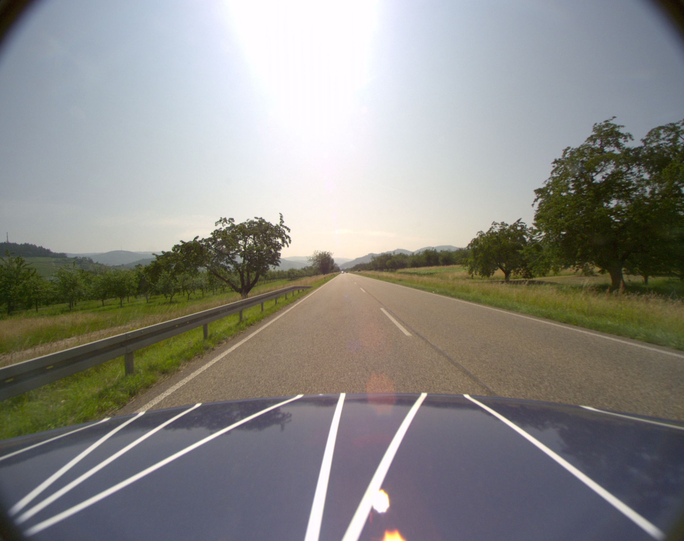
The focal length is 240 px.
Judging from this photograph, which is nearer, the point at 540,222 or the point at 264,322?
the point at 264,322

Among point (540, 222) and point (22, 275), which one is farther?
point (22, 275)

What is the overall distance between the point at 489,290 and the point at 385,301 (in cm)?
643

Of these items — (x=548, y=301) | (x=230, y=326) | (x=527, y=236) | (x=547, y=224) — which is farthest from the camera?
(x=527, y=236)

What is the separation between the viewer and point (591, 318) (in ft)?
25.1

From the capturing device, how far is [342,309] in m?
10.7

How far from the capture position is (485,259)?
2967 centimetres

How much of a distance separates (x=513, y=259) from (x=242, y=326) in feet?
99.0

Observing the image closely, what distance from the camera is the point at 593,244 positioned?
53.6 feet

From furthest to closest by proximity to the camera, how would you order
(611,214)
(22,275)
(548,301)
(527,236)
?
(22,275) > (527,236) > (611,214) > (548,301)

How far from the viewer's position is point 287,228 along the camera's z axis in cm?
2098

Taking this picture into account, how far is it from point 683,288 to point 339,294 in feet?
81.9

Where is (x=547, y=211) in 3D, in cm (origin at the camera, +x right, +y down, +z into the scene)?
(1639, -492, 1926)

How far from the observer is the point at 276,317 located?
926 centimetres

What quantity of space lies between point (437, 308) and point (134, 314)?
27.1 meters

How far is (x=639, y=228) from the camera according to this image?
1465 centimetres

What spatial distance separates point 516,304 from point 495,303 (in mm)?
1382

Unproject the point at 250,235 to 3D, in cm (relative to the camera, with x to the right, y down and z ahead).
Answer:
(-720, -288, 1856)

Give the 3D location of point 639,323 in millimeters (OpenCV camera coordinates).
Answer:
(8021, 1351, 6511)

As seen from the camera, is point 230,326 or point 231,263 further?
point 231,263

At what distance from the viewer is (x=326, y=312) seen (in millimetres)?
9895

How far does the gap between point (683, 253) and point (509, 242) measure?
13.8 meters

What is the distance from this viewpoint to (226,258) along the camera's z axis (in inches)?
602
